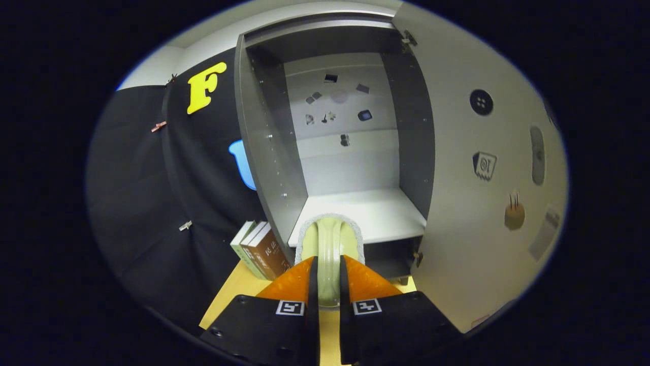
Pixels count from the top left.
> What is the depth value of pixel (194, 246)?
81.2 cm
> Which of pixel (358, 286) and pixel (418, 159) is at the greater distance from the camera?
pixel (418, 159)
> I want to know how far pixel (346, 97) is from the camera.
48.8 cm
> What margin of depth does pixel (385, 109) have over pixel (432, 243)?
19.7 cm
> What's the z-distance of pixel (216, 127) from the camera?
65.2 cm
